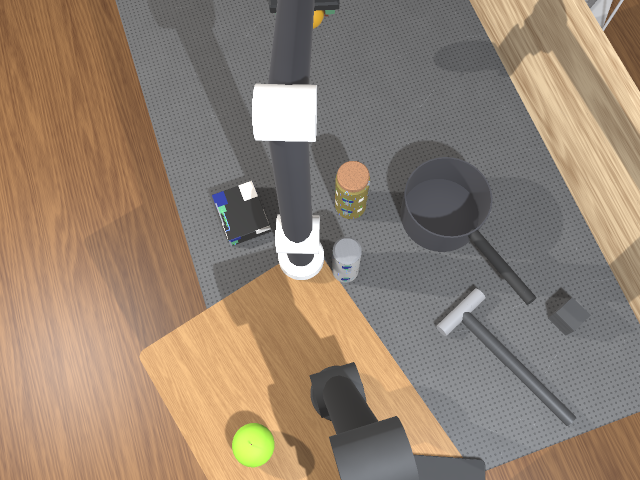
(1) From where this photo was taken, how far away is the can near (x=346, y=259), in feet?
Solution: 3.7 feet
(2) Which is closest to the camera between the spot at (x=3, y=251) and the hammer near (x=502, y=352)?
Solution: the hammer near (x=502, y=352)
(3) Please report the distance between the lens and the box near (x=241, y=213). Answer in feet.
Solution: 4.1 feet
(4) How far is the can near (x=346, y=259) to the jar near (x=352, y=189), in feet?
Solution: 0.4 feet
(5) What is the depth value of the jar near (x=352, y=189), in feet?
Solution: 3.8 feet
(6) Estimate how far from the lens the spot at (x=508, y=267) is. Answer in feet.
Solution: 3.7 feet
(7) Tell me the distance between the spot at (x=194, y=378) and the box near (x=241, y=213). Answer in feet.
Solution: 1.1 feet
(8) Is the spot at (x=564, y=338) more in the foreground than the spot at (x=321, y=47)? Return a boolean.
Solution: true
